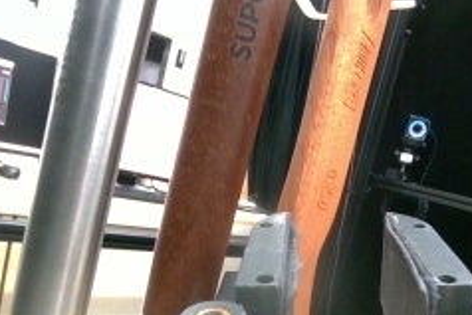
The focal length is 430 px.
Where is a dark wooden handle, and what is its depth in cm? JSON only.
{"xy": [248, 10], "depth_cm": 9.4}
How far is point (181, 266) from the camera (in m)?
0.100
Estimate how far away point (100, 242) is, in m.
0.106
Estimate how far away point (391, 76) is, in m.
1.373
